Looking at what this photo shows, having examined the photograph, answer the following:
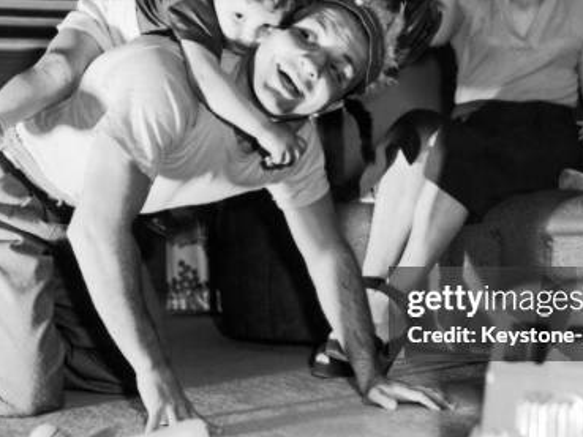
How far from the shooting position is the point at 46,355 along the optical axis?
7.86 feet

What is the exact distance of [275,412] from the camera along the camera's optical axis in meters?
2.38

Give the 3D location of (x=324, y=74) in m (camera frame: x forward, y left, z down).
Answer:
(2.06, -0.05, -0.23)

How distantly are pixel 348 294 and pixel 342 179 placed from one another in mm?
1341

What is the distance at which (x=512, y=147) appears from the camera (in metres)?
2.93

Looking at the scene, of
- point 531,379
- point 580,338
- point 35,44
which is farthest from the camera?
point 35,44

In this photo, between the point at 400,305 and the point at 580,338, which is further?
the point at 400,305

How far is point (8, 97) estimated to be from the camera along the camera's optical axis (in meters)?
2.23

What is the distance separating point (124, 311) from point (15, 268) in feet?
1.23

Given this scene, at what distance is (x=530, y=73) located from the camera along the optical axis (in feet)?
10.1

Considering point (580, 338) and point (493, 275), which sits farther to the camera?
point (493, 275)

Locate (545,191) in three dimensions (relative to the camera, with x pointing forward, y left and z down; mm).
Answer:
(2841, -556, -59)

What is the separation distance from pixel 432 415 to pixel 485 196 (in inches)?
27.2

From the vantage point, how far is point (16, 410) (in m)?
2.37

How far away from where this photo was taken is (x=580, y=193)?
2762 mm

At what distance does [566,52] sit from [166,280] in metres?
1.43

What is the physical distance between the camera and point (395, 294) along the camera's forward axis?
9.14 ft

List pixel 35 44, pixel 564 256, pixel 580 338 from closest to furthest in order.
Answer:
pixel 580 338, pixel 564 256, pixel 35 44

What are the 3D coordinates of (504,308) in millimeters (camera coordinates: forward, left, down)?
(2793, -458, 193)

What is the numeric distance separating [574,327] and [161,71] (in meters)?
0.79

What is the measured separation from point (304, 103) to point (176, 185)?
0.29 meters

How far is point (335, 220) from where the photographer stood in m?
2.34

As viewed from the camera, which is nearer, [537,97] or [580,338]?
[580,338]
